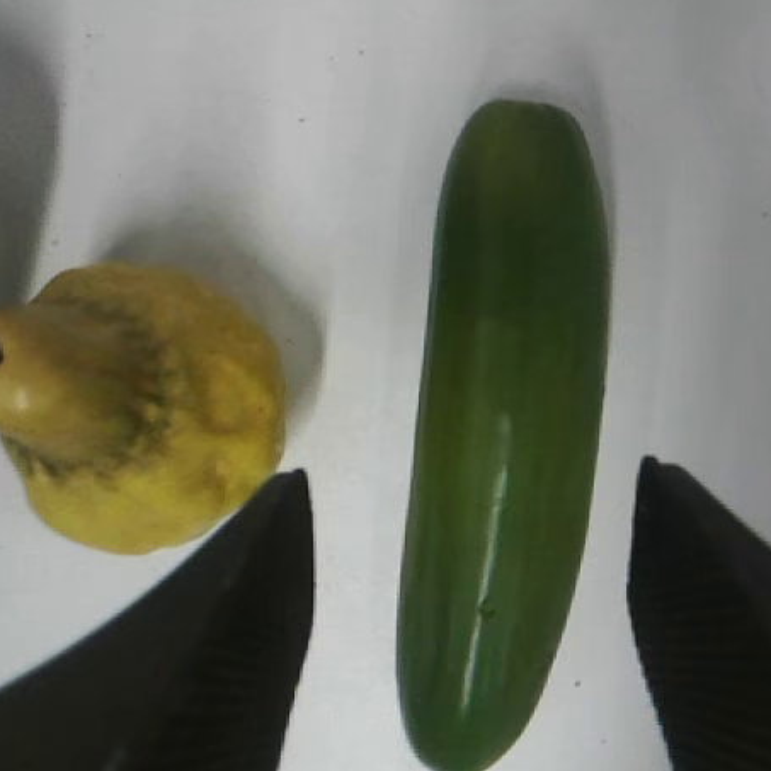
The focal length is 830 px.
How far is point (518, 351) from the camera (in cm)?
19.6
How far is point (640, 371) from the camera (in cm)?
23.2
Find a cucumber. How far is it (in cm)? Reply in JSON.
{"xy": [501, 431], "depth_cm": 19.7}
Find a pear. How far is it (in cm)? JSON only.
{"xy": [126, 404], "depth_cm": 17.5}
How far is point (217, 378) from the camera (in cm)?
19.4
